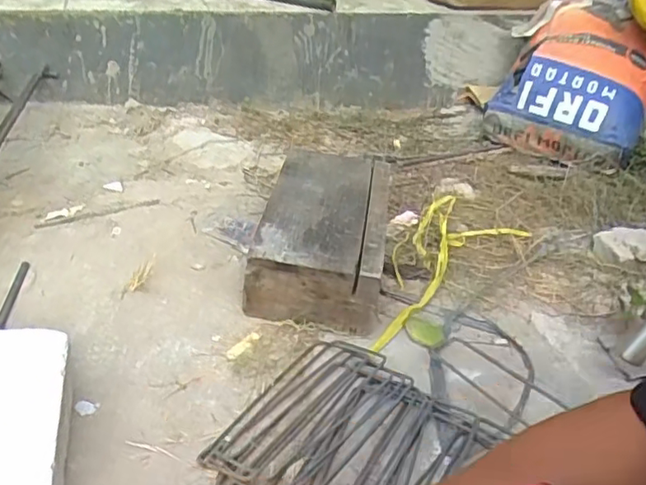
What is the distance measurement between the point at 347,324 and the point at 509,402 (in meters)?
0.243

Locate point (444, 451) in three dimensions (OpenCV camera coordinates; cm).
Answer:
(14.7, 25.2, 71.6)

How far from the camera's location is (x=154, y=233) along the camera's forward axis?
1.005 meters

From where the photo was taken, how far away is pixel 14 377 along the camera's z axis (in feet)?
2.057

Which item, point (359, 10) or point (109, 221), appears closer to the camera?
point (109, 221)

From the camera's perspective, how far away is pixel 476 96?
1665 millimetres

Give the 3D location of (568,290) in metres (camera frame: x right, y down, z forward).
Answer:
(0.415, 0.081, 1.002)

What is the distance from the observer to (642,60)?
1375mm

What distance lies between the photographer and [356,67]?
5.429 ft

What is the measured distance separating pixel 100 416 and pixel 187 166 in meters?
0.656

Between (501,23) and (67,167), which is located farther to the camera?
(501,23)

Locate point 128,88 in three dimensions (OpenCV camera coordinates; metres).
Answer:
(-0.491, -0.387, 1.495)

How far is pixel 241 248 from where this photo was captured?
1.026 m

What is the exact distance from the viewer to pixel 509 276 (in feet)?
3.310

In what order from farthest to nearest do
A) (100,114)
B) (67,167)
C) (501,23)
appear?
(501,23), (100,114), (67,167)

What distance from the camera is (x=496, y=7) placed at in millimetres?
1706

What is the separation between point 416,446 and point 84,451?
0.384m

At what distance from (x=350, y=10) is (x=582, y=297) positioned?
43.88 inches

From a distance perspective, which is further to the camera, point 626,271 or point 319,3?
point 319,3

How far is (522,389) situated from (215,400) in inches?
16.33

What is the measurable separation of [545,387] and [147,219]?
0.711 m

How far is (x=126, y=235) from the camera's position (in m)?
1.018

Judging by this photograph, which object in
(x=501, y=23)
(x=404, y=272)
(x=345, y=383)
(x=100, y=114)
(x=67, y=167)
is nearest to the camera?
(x=345, y=383)
